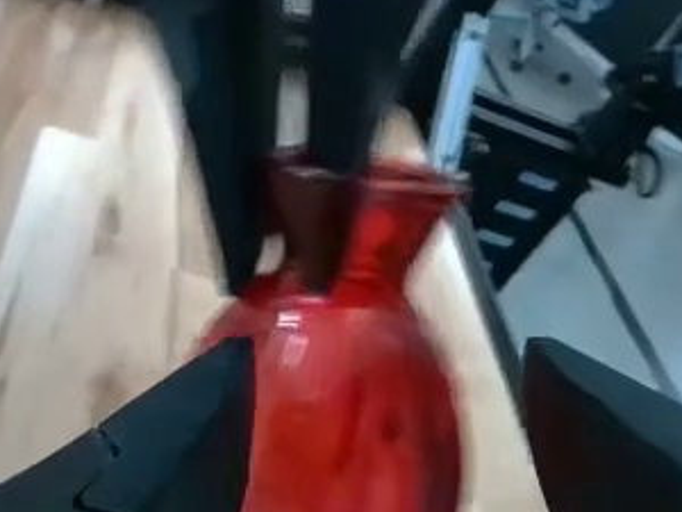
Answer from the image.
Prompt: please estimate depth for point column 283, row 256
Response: 128 mm

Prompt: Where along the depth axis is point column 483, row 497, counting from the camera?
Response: 407 mm

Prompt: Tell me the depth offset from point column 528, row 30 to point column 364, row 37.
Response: -3589 mm

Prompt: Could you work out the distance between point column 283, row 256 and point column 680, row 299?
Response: 2924 mm

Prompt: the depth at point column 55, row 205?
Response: 417 mm

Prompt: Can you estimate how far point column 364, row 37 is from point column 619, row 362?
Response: 2320 mm

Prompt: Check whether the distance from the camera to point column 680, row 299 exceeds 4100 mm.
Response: No

